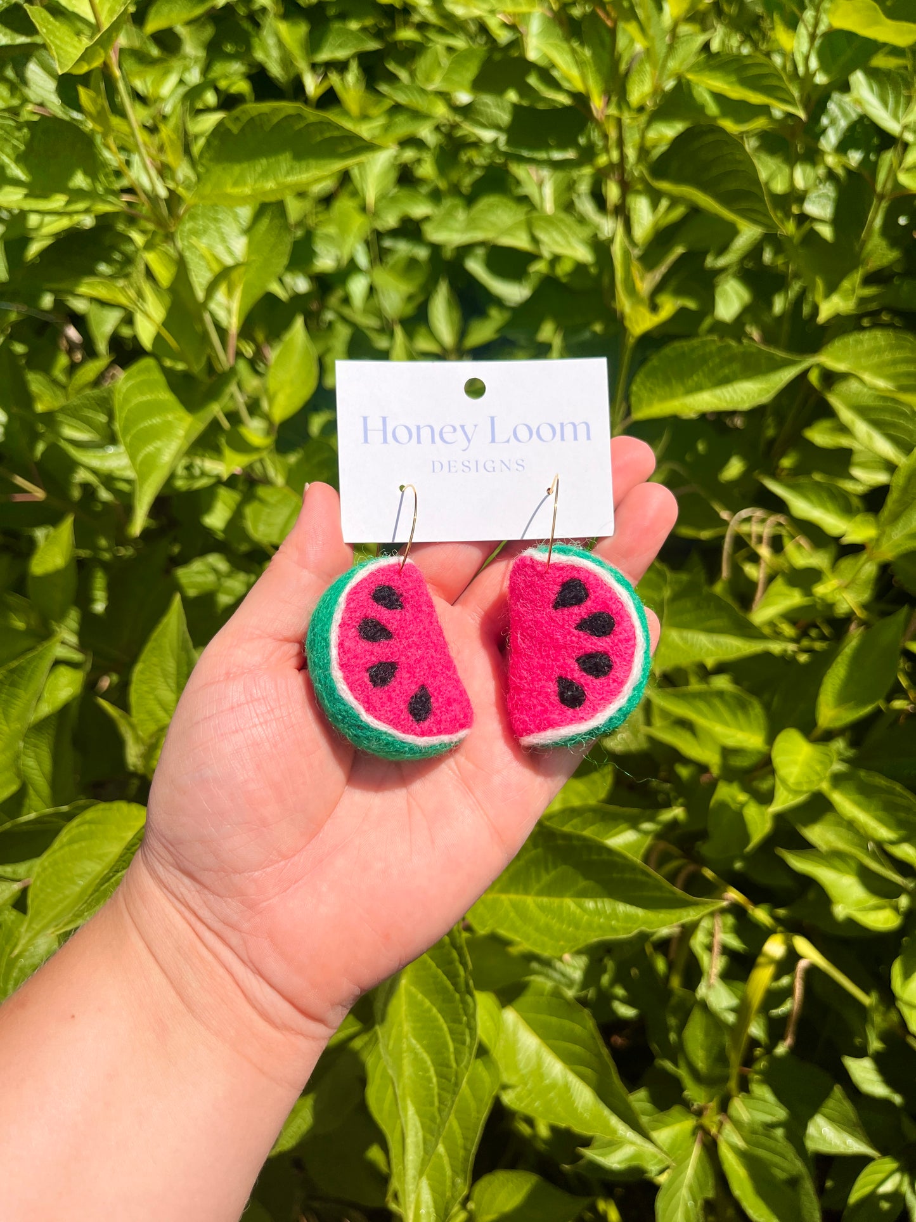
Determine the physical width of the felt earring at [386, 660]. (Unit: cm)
4.0

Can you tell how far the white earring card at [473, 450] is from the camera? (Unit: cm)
33.0

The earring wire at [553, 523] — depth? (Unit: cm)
32.5

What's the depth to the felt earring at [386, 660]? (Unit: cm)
30.3

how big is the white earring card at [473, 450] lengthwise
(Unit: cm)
8.5

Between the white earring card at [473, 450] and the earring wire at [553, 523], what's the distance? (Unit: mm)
34

